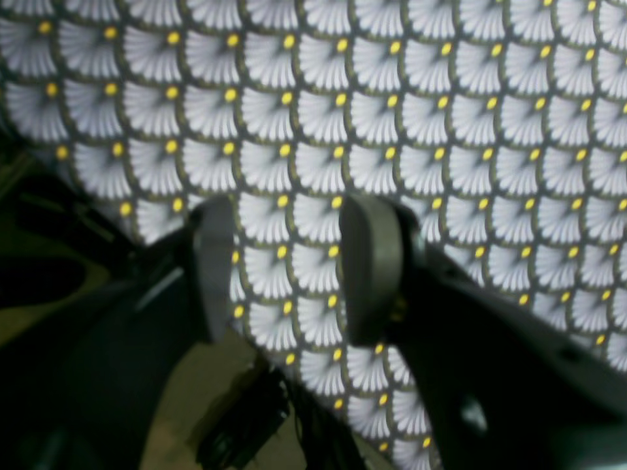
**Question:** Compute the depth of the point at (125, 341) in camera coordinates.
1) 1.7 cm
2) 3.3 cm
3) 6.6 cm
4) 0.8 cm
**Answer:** 3

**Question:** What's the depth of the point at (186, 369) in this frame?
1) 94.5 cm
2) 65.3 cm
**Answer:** 1

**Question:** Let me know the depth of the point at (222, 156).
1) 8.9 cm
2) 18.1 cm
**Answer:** 2

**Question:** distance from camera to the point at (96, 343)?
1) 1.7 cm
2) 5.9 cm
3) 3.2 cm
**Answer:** 2

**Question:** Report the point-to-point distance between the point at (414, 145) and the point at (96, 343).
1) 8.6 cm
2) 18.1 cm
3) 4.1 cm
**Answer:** 2

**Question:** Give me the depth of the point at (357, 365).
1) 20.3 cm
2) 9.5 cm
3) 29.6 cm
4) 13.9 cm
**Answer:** 1

